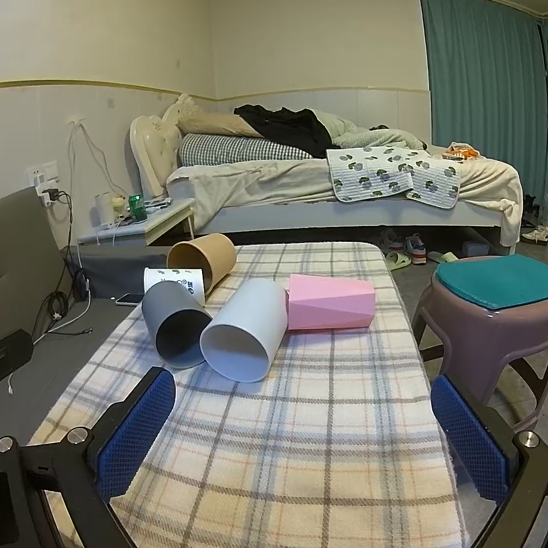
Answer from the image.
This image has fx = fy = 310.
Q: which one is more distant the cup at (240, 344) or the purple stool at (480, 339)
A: the purple stool
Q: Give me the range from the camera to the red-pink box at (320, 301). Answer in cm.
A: ~32.7 centimeters
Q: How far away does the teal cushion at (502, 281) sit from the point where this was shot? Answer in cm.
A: ~51.0 centimeters
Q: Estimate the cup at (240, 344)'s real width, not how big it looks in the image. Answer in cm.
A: ~6.5 centimeters
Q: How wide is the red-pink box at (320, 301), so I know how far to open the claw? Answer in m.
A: ~0.057 meters
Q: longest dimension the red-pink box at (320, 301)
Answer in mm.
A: ~96 millimeters
